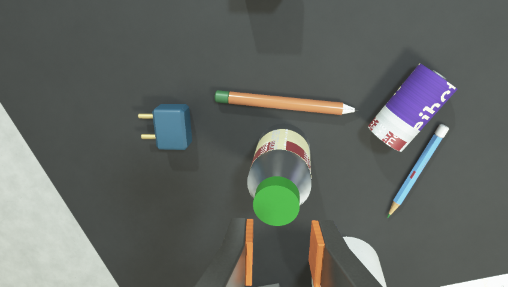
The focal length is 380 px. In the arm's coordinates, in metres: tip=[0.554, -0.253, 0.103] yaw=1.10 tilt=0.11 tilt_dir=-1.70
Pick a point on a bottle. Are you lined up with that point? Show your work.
Bottle: at (280, 174)
Where the gripper would land: (293, 103)
Gap right in the image ≈ -0.006 m
Gap up in the image ≈ -0.029 m
Image right, in the arm's axes = (cos(yaw), sin(yaw)) = (cos(1.10), sin(1.10)) = (0.454, 0.891)
Image up, in the arm's axes = (-sin(yaw), cos(yaw)) = (-0.891, 0.454)
Move = gap right × image right + gap up × image up = -0.006 × (0.454, 0.891) + (-0.029) × (-0.891, 0.454) = (0.023, -0.019) m
New position = tip + move = (0.554, -0.253) + (0.023, -0.019) = (0.577, -0.272) m
Length of the move = √(0.023² + (-0.019)²) = 0.030 m
Lined up (within 0.02 m)? 0.030 ≥ 0.02, so no
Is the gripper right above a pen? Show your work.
Pen: at (283, 103)
Where the gripper would land: (293, 103)
Gap right in the image ≈ -0.009 m
Gap up in the image ≈ 0.000 m
Image right, in the arm's axes = (cos(yaw), sin(yaw)) = (cos(1.10), sin(1.10)) = (0.454, 0.891)
Image up, in the arm's axes = (-sin(yaw), cos(yaw)) = (-0.891, 0.454)
Move = gap right × image right + gap up × image up = -0.009 × (0.454, 0.891) + 0.000 × (-0.891, 0.454) = (-0.004, -0.008) m
New position = tip + move = (0.554, -0.253) + (-0.004, -0.008) = (0.550, -0.261) m
Length of the move = √((-0.004)² + (-0.008)²) = 0.009 m
Lined up (within 0.02 m)? 0.009 < 0.02, so yes
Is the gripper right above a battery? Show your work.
Battery: at (411, 107)
Where the gripper would land: (293, 103)
Gap right in the image ≈ 0.087 m
Gap up in the image ≈ 0.007 m
Image right, in the arm's axes = (cos(yaw), sin(yaw)) = (cos(1.10), sin(1.10)) = (0.454, 0.891)
Image up, in the arm's axes = (-sin(yaw), cos(yaw)) = (-0.891, 0.454)
Move = gap right × image right + gap up × image up = 0.087 × (0.454, 0.891) + 0.007 × (-0.891, 0.454) = (0.033, 0.081) m
New position = tip + move = (0.554, -0.253) + (0.033, 0.081) = (0.587, -0.172) m
Length of the move = √(0.033² + 0.081²) = 0.087 m
Lined up (within 0.02 m)? 0.087 ≥ 0.02, so no
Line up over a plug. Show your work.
Plug: at (170, 126)
Where the gripper would land: (293, 103)
Gap right in the image ≈ -0.102 m
Gap up in the image ≈ -0.023 m
Image right, in the arm's axes = (cos(yaw), sin(yaw)) = (cos(1.10), sin(1.10)) = (0.454, 0.891)
Image up, in the arm's axes = (-sin(yaw), cos(yaw)) = (-0.891, 0.454)
Move = gap right × image right + gap up × image up = -0.102 × (0.454, 0.891) + (-0.023) × (-0.891, 0.454) = (-0.026, -0.101) m
New position = tip + move = (0.554, -0.253) + (-0.026, -0.101) = (0.528, -0.354) m
Length of the move = √((-0.026)² + (-0.101)²) = 0.104 m
Lined up before the move (within 0.02 m)? 0.104 ≥ 0.02, so no
